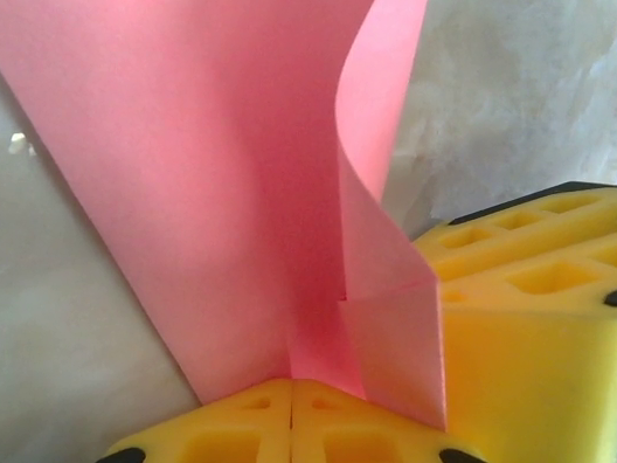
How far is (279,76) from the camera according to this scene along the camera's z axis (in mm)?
78

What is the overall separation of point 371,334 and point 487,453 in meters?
0.023

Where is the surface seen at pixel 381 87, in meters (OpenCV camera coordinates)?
(0.015, -0.030, 0.096)

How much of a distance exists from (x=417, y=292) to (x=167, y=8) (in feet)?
0.169

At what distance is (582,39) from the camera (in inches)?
6.65

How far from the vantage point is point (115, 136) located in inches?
2.38

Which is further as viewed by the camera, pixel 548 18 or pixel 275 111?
pixel 548 18

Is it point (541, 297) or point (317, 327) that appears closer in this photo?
point (541, 297)

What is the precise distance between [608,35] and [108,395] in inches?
8.50

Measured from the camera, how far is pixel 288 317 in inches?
3.41

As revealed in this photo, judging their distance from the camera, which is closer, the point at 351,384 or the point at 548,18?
the point at 351,384

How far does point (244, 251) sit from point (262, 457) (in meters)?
0.032

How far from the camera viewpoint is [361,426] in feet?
0.233

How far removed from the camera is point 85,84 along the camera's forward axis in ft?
0.187

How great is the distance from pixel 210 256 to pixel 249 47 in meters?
0.034

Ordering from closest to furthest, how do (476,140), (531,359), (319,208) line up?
(531,359) → (319,208) → (476,140)

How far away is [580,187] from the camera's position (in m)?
0.106

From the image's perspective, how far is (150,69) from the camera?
0.204 feet

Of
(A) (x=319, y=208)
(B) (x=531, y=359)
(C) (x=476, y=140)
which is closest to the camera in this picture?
(B) (x=531, y=359)

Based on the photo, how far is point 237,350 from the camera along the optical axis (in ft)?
0.262

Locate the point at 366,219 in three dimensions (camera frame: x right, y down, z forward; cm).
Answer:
(0.9, -0.2, 7.1)

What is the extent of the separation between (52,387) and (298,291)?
0.142 feet

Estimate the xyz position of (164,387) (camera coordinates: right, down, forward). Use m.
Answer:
(-0.024, 0.026, 0.074)
